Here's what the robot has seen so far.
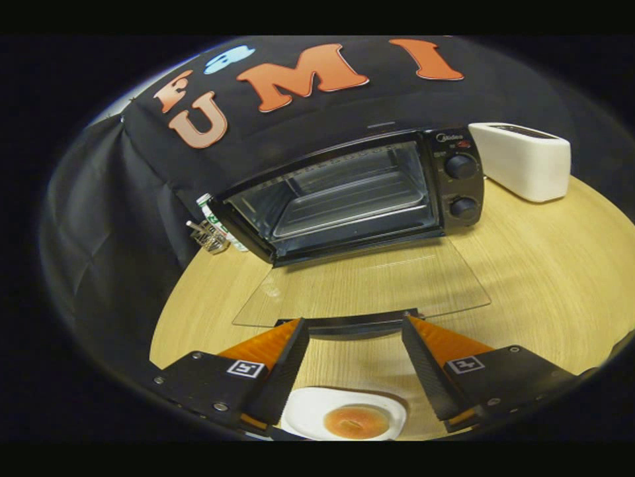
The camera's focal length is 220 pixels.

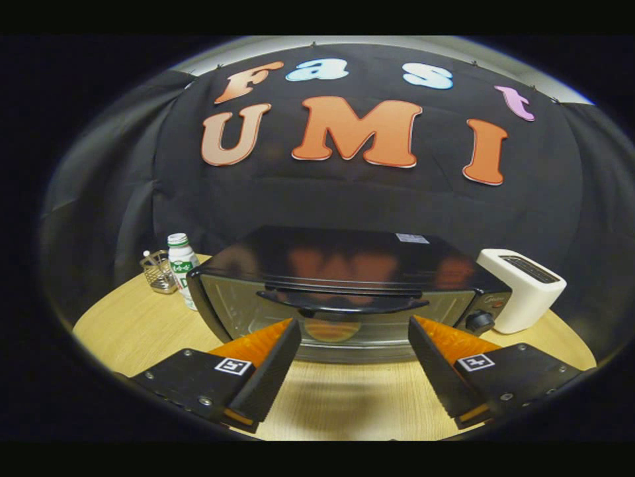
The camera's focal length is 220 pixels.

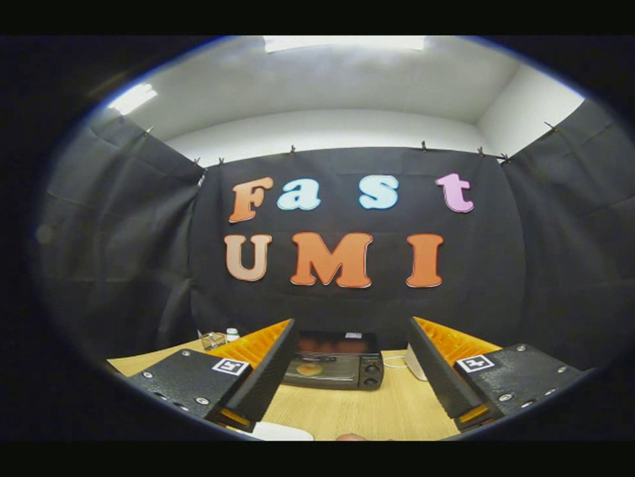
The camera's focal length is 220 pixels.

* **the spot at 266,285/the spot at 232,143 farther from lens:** spot at 232,143
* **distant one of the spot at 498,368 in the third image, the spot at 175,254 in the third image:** spot at 175,254 in the third image
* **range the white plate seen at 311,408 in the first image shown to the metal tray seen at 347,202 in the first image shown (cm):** 33.9
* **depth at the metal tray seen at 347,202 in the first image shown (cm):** 34.7
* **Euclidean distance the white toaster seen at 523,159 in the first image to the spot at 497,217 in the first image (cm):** 12.4
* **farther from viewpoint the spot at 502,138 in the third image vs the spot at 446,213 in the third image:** spot at 502,138 in the third image
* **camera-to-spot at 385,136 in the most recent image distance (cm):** 151.9
